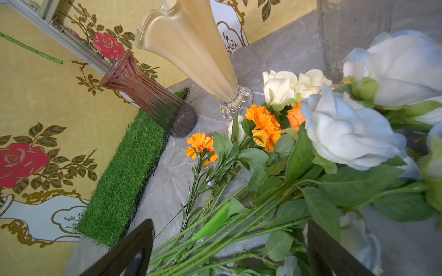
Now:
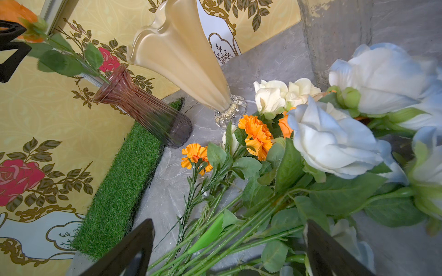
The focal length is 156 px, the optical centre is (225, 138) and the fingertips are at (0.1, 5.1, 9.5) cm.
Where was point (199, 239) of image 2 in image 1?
[203, 227]
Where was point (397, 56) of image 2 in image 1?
[422, 43]
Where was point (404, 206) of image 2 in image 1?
[414, 201]
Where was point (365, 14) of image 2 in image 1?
[385, 2]
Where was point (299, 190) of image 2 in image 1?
[308, 181]
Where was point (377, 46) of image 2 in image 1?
[399, 34]
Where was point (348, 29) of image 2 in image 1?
[367, 18]
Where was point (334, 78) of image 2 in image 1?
[349, 68]
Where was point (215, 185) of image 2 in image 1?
[221, 174]
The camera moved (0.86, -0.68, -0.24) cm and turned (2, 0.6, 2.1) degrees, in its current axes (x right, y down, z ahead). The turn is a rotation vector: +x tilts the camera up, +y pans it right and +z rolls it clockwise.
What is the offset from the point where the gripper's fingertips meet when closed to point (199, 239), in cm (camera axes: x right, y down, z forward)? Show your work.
In image 1: (203, 227)
Lens distortion: small
Without the rotation = (203, 227) rotated by (-2, -0.6, -2.1) degrees = (204, 235)
Shift in x = 204 - 199 = 5 px, too small to triangulate
Estimated depth ≈ 23.2 cm
Right of the camera ≈ -3.9 cm
Down from the camera ≈ 14.1 cm
Offset = (right, down, depth) - fingertips = (-3.9, 14.1, 23.2) - (0.1, 5.1, 9.5) = (-4.0, 9.0, 13.7) cm
Would closing now pinch that exact spot? no
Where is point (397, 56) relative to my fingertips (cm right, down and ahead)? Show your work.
In image 1: (422, 43)
Lens distortion: small
Without the rotation = (422, 43) rotated by (-2, -0.6, -2.1) degrees = (410, 45)
Shift in x = 410 - 397 = 13 px
Pixels from centre = 410 - 225 = 185 px
Depth = (focal length * move right - pixels from centre * move ahead) / shift = (156 * 0.86 - 185 * (-0.24)) / 13 = (134.16 - (-44.4)) / 13 = 178.56 / 13 = 13.7 cm
Right of the camera ≈ 15.2 cm
Down from the camera ≈ -6.8 cm
Offset = (right, down, depth) - fingertips = (15.2, -6.8, 13.7) - (0.1, 5.1, 9.5) = (15.1, -11.9, 4.2) cm
Would closing now pinch that exact spot? no
